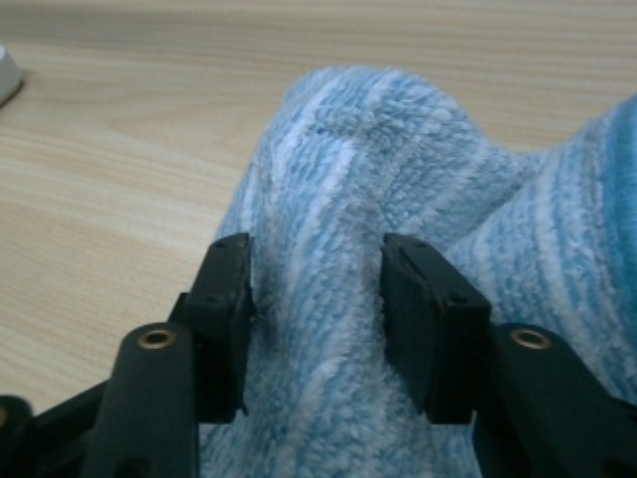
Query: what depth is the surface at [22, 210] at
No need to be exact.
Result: 16 cm.
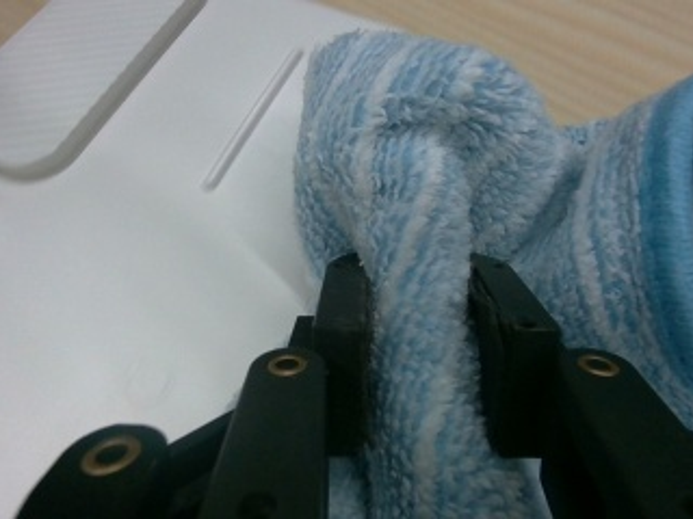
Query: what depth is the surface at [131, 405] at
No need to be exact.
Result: 12 cm.
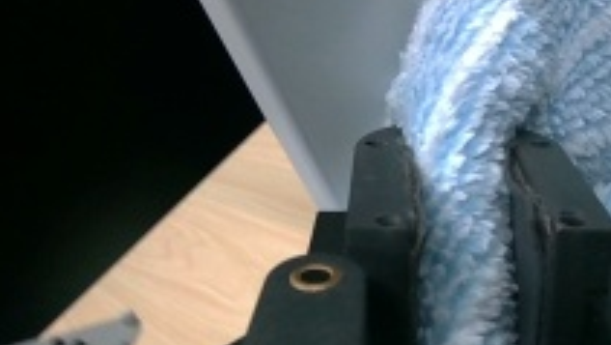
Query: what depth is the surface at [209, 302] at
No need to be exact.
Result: 45 cm.
